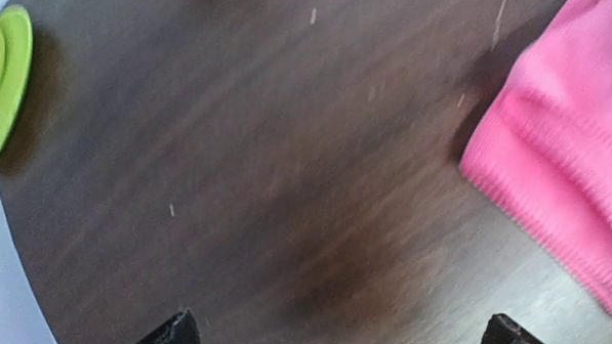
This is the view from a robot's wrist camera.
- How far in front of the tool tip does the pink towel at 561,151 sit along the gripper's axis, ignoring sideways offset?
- About 6.2 centimeters along the axis.
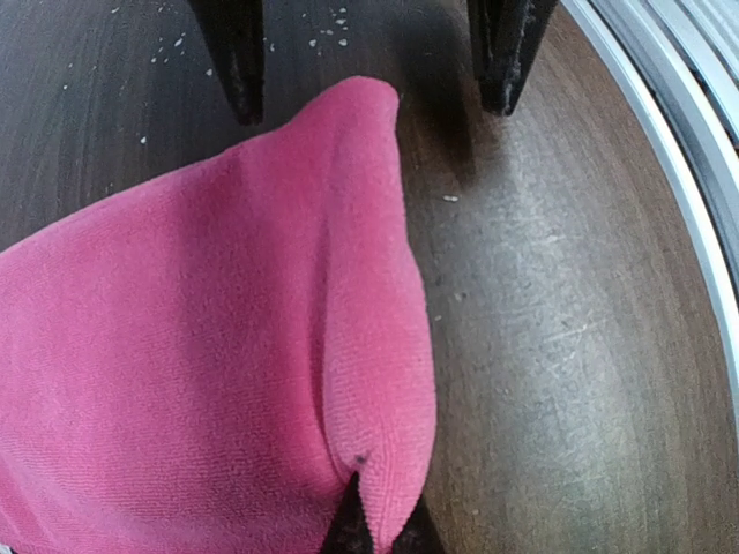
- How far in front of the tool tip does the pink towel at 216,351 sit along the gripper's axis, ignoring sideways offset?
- About 2.5 centimeters along the axis.
